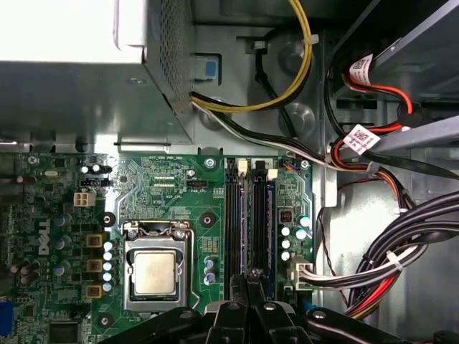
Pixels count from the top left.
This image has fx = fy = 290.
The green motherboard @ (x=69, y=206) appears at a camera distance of 8.2 in.
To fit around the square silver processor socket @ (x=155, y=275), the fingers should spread 1.2 in.
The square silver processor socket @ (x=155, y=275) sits 8.2 in from the camera.
